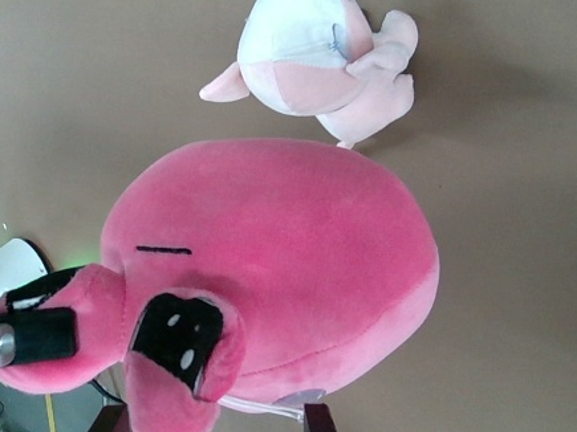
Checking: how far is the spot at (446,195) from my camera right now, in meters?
The spot at (446,195) sits about 0.518 m away.
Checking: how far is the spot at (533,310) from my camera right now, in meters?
The spot at (533,310) sits about 0.507 m away.
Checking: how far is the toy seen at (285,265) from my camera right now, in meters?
The toy seen at (285,265) sits about 0.208 m away.
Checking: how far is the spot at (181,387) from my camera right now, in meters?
The spot at (181,387) sits about 0.169 m away.
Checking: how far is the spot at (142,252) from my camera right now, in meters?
The spot at (142,252) sits about 0.210 m away.
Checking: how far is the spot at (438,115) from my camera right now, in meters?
The spot at (438,115) sits about 0.499 m away.
